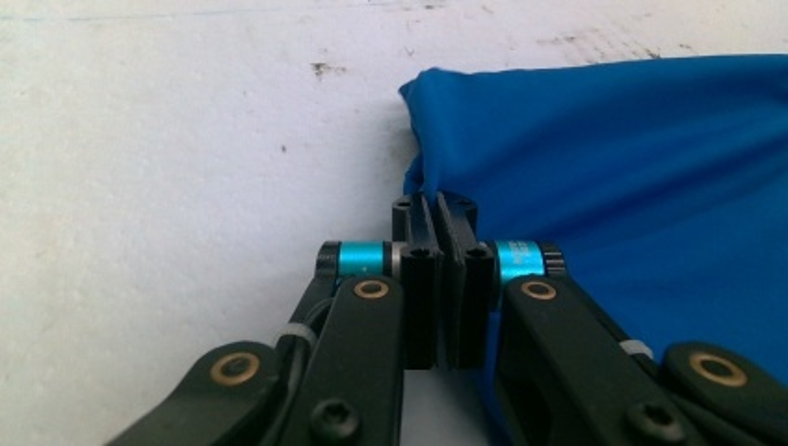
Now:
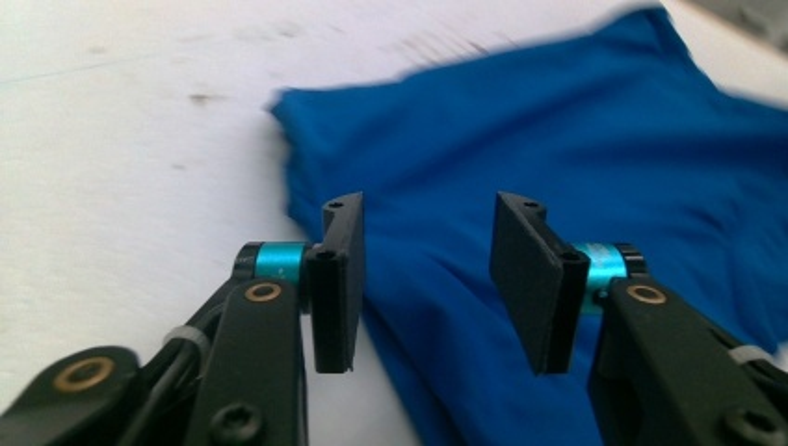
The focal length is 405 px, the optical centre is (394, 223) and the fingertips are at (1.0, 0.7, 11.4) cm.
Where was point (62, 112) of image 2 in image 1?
[169, 60]
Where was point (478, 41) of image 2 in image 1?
[655, 49]
